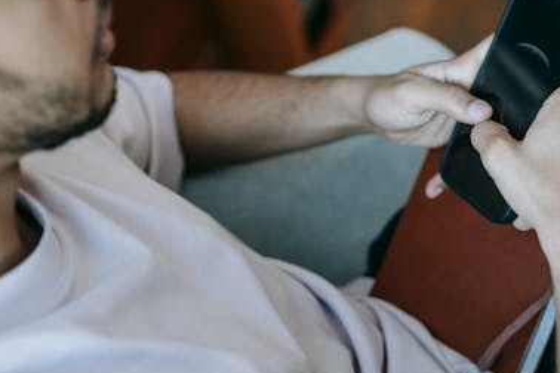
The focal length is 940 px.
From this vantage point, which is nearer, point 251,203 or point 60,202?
point 60,202

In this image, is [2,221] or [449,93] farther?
[449,93]

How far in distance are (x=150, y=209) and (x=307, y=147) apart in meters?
0.32

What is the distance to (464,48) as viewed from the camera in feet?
6.99

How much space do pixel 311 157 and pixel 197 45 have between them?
1.01 meters

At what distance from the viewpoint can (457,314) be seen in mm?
934

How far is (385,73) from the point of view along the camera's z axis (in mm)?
1195

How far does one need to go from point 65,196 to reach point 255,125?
1.14 feet

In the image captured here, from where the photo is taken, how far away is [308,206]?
113 cm

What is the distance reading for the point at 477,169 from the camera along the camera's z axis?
91 cm

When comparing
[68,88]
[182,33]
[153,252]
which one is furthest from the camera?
[182,33]

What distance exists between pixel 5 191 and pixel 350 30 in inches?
68.9

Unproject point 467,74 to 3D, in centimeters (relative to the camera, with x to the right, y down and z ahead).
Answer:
(19, -11, 94)

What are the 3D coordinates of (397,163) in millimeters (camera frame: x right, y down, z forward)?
(144, -28, 1144)

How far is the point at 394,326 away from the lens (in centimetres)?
92

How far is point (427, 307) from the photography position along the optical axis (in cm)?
96

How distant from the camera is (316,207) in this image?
1.13m

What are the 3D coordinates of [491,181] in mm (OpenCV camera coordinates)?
(202, -5, 894)

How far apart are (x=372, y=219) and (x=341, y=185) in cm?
6

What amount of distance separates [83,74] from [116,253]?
0.57ft

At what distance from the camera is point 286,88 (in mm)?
1121

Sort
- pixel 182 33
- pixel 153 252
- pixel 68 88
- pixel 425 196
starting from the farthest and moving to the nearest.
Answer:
pixel 182 33
pixel 425 196
pixel 153 252
pixel 68 88

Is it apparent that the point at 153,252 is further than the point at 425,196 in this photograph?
No
